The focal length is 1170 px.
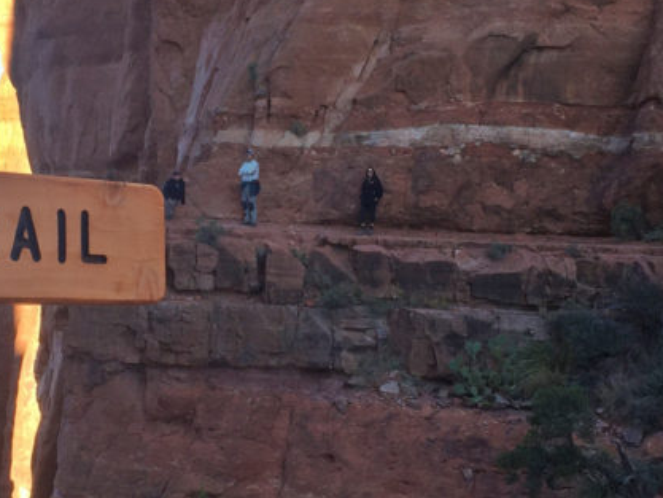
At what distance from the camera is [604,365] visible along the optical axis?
1293 cm

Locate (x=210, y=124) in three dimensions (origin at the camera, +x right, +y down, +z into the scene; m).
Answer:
(-1.99, -2.04, 19.17)

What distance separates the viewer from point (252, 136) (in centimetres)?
1869

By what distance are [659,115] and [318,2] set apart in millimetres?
5548

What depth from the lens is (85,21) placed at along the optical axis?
28.3m

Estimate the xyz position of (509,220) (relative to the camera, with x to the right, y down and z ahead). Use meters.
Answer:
(2.50, -0.41, 16.76)

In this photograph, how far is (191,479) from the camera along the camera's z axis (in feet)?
44.0

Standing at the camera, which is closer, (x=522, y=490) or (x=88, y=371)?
(x=522, y=490)

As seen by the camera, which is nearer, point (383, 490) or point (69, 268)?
point (69, 268)

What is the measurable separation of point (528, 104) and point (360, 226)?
298 cm

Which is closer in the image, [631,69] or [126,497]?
[126,497]

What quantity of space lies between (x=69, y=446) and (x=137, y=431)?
1.24 metres

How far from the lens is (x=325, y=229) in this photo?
1643cm

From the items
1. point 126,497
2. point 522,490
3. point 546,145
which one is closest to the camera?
point 522,490

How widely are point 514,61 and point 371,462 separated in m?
7.26

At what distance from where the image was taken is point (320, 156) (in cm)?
1800

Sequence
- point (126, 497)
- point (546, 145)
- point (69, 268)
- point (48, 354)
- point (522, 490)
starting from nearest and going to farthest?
point (69, 268) < point (522, 490) < point (126, 497) < point (546, 145) < point (48, 354)

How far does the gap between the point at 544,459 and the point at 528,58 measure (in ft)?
26.1

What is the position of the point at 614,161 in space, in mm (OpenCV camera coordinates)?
(3937, -1223, 16679)

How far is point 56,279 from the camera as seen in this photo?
7.99 feet

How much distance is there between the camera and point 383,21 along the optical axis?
18119 mm

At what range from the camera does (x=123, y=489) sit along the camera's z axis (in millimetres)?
13991

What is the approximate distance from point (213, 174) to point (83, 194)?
1658 cm
